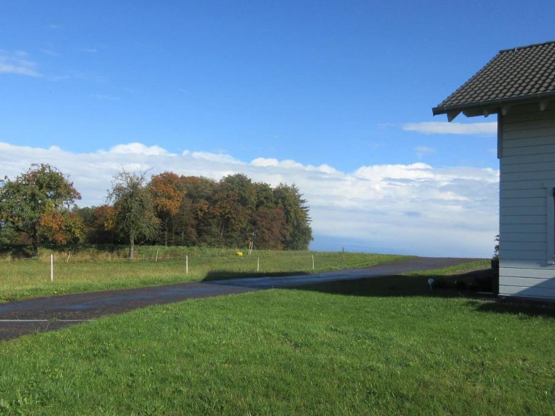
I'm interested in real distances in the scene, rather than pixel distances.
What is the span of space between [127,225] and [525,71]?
135 feet

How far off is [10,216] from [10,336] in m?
46.3

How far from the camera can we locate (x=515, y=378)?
18.6 feet

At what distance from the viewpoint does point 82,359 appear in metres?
6.45

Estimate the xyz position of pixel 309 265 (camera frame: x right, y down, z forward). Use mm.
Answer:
(2090, 3906, 34072)

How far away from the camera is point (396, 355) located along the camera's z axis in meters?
6.55

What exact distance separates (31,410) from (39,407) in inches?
3.7

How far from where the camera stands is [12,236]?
5448 cm

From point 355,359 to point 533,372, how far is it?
1978 millimetres

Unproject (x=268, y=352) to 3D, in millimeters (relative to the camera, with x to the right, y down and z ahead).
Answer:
(-126, 1924, 6702)

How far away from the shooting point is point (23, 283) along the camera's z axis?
1828 cm

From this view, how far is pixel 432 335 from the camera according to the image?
796 centimetres

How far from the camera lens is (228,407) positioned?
471 centimetres

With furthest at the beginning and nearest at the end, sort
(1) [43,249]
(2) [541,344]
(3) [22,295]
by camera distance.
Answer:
1. (1) [43,249]
2. (3) [22,295]
3. (2) [541,344]

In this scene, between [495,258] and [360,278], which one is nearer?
[495,258]

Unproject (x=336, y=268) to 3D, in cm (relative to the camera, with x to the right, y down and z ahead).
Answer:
(367, 380, 3194)

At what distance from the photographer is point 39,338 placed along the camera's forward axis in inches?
316

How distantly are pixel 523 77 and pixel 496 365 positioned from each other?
8461 millimetres

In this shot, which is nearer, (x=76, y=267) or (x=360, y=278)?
(x=360, y=278)

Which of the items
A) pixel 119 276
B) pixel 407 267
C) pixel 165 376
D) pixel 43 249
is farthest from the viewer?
pixel 43 249

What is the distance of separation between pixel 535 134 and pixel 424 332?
6.19 metres

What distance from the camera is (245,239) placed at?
7281 cm

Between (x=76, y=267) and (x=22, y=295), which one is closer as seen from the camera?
(x=22, y=295)
